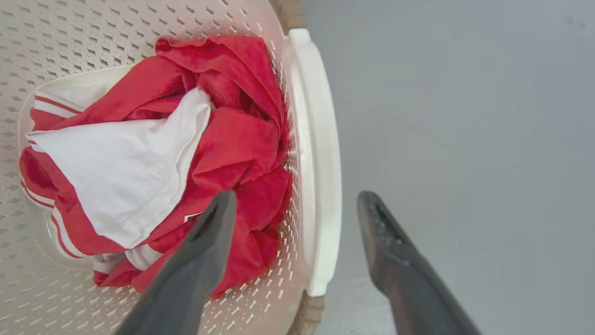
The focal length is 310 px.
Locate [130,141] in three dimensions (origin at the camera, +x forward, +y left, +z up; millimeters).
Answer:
(251, 138, 22)

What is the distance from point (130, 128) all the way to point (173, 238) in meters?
0.099

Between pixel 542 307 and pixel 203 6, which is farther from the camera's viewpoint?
pixel 542 307

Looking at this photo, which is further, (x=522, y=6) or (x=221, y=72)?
(x=522, y=6)

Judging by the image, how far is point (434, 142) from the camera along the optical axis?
0.289 metres

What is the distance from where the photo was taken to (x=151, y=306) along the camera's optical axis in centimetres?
6.3

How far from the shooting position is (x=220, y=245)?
3.32 inches

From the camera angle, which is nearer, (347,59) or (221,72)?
(221,72)

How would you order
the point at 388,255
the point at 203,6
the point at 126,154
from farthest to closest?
the point at 126,154, the point at 203,6, the point at 388,255

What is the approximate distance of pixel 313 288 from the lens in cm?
14.3

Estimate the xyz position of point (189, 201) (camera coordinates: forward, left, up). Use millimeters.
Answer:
(235, 84, -26)

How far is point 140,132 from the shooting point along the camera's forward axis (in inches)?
9.98

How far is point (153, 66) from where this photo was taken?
0.819 feet

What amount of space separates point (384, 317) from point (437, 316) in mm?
255

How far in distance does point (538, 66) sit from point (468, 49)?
0.227ft

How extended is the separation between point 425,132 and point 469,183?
2.44 inches

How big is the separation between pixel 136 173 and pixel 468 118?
296 millimetres

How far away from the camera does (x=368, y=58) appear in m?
0.291

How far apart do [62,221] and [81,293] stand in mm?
65

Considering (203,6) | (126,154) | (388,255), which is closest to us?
(388,255)

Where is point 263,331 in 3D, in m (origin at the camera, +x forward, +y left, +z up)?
(0.188, 0.021, -0.103)

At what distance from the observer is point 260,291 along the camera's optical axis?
0.740 ft

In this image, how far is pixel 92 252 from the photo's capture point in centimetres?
24.1
